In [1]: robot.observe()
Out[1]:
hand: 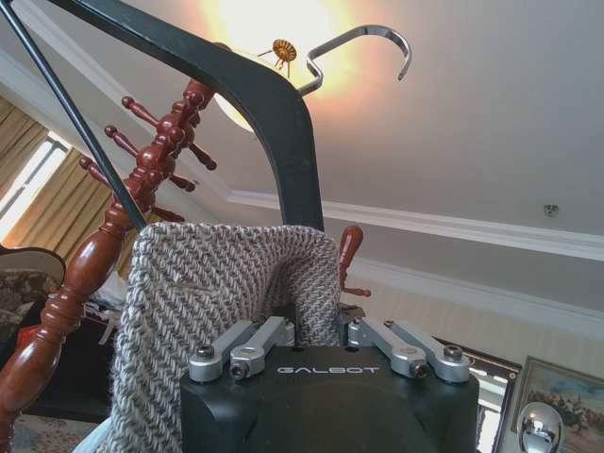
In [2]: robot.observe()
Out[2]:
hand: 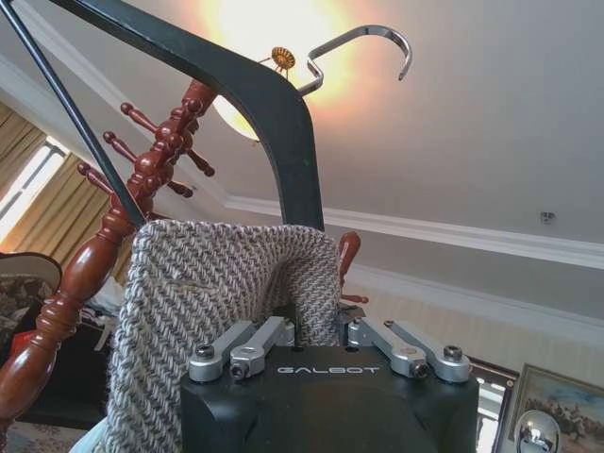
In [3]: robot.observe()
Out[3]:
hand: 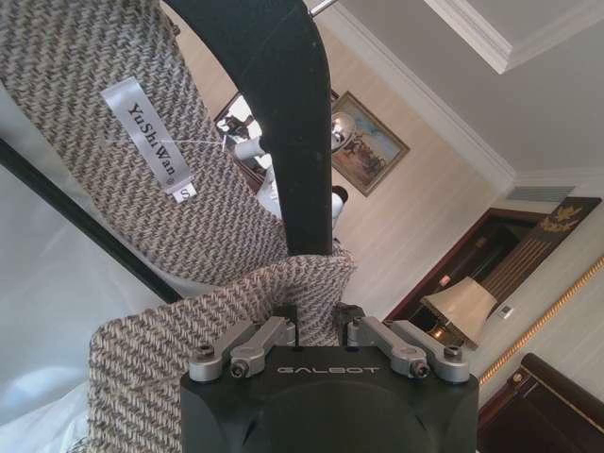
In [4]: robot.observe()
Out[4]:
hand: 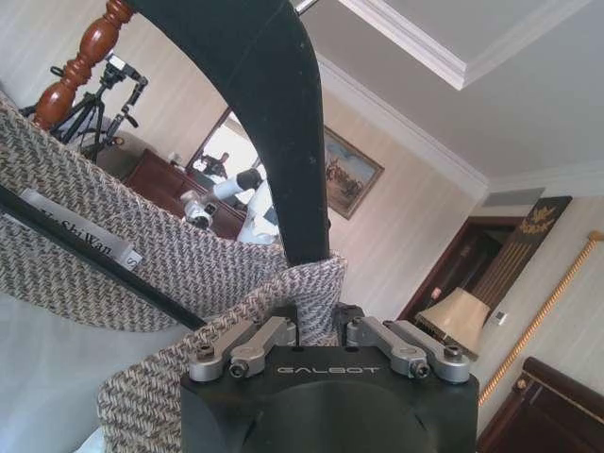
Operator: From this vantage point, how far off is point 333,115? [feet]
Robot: 11.7 feet
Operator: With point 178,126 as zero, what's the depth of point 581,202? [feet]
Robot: -3.5 feet
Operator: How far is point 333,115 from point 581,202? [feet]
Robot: 7.0 feet
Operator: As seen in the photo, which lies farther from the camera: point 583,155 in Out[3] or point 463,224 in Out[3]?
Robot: point 463,224 in Out[3]
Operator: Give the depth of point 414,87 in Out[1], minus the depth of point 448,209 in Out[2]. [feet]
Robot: -2.7 feet
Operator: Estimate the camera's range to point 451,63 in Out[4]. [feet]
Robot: 8.4 feet
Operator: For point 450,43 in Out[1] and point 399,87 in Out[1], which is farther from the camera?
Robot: point 399,87 in Out[1]
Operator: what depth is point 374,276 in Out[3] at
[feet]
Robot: 12.1 feet
